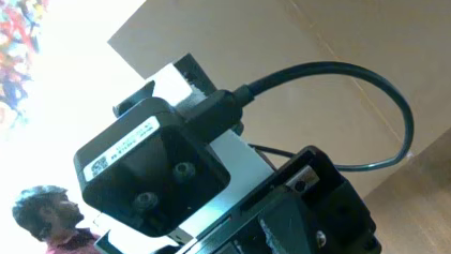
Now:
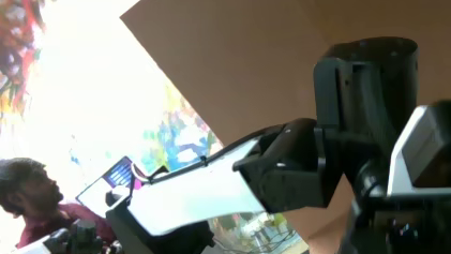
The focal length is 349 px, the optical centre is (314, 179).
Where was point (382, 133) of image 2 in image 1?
moved
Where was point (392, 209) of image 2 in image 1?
moved
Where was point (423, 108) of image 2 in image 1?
moved
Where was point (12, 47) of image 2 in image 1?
[17, 83]
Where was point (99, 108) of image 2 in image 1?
hidden
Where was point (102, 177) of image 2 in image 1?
hidden
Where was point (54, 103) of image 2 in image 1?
[62, 132]
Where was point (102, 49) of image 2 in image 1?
[102, 74]
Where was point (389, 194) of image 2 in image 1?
moved
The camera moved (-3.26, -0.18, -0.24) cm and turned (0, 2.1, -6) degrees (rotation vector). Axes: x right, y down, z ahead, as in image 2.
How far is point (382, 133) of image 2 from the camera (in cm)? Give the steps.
In image 1: it moved, so can't triangulate
Depth by eye ≈ 24.1 cm
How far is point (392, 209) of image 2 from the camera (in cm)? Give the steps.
In image 1: it moved, so can't triangulate
Depth by eye ≈ 20.3 cm
